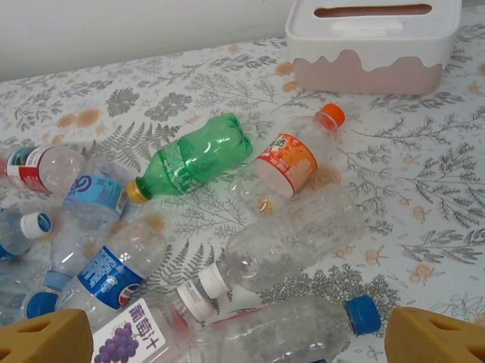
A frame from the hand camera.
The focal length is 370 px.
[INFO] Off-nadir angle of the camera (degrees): 36 deg
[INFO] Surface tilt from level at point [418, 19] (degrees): 6 deg
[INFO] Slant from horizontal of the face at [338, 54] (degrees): 87 deg
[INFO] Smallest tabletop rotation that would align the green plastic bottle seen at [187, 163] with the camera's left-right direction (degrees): 24 deg
